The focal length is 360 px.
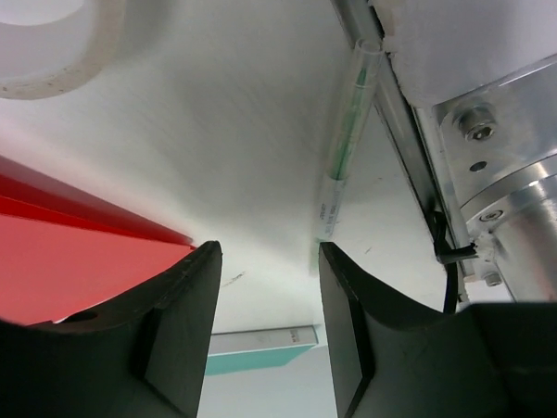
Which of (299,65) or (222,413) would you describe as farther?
(222,413)

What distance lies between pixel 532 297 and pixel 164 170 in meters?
0.15

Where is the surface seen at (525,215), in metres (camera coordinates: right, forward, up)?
(0.103, 0.148, -0.003)

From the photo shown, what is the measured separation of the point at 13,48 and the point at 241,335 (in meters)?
0.30

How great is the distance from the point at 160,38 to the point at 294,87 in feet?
0.13

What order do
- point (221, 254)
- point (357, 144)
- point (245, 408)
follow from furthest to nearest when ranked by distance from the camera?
point (245, 408) > point (221, 254) > point (357, 144)

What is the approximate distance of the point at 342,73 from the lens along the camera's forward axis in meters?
0.11

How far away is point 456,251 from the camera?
182mm

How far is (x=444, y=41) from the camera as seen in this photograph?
0.300 feet

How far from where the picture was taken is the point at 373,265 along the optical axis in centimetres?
24.0

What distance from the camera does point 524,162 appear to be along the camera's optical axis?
13.1 cm

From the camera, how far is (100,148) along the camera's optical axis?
0.12 metres

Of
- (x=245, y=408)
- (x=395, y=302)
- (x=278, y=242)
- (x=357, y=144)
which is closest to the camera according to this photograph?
(x=395, y=302)

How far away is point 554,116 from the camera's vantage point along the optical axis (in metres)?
0.11

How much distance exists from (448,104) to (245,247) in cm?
12.2

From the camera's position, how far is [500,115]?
108 millimetres

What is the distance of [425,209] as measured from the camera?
0.612 ft

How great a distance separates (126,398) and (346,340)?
0.158 feet

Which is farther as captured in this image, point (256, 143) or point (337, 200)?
point (337, 200)

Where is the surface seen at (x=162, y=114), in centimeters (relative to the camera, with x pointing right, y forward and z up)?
(-3.6, 11.3, 2.9)

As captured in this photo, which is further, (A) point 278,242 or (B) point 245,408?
(B) point 245,408

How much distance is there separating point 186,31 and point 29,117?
5.6 cm

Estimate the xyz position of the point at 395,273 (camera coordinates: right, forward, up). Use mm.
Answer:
(84, 259, -47)
